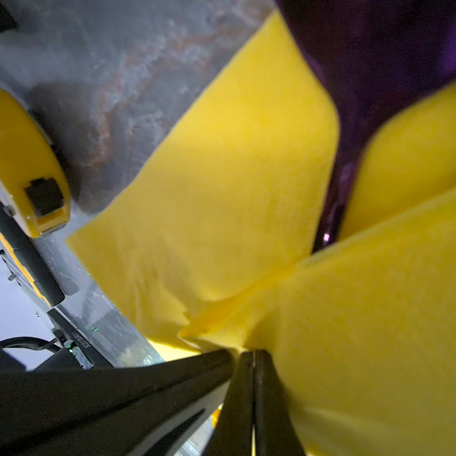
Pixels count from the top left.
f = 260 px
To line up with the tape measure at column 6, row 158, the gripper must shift left.
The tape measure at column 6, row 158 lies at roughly 10.0 cm from the camera.
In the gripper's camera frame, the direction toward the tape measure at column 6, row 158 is up.
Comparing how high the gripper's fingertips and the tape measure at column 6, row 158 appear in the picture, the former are lower.
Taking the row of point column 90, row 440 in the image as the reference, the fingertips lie above it.
